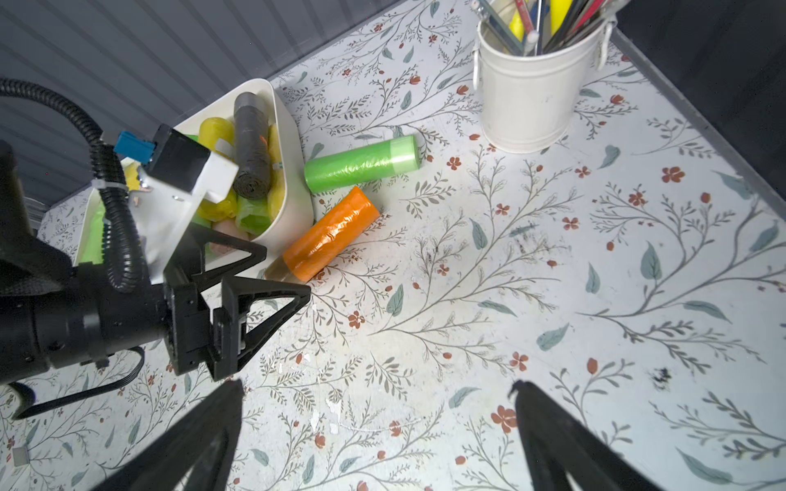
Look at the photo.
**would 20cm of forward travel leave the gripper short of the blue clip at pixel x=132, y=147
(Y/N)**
N

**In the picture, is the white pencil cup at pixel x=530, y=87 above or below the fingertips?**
above

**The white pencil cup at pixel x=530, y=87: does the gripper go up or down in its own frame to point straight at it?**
up

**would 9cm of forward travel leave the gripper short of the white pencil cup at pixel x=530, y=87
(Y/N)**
Y

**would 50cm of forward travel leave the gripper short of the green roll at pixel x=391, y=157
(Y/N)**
N

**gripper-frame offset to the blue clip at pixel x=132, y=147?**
left 14.9cm; up 6.1cm; forward 10.6cm

